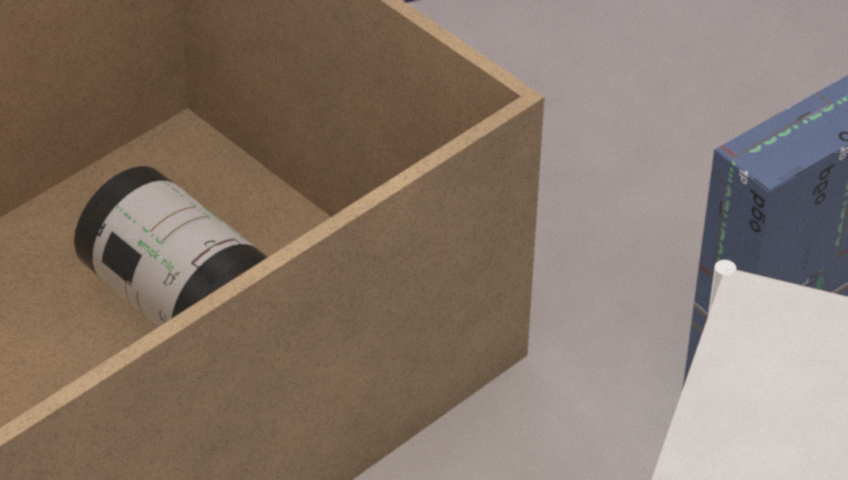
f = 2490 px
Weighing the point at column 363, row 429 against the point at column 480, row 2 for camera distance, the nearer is the point at column 363, row 429.
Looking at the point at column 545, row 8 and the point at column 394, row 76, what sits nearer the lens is the point at column 394, row 76.
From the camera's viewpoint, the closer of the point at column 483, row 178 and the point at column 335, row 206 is the point at column 483, row 178.
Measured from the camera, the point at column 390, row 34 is 117.0 cm away.
